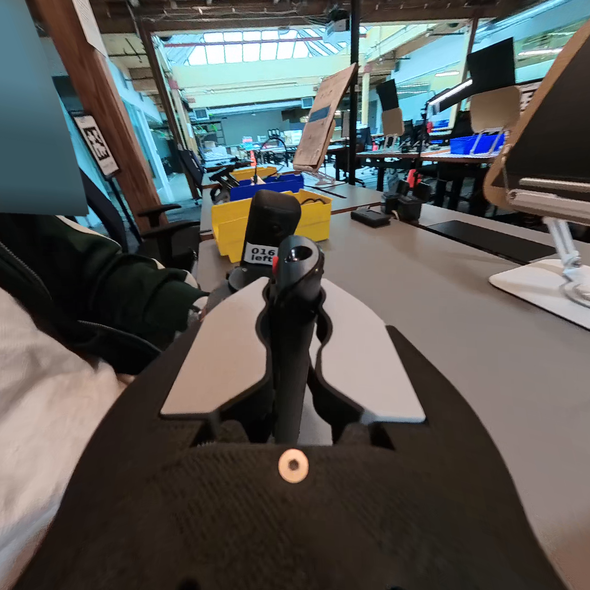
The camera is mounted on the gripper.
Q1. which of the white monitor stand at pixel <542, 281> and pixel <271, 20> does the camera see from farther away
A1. pixel <271, 20>

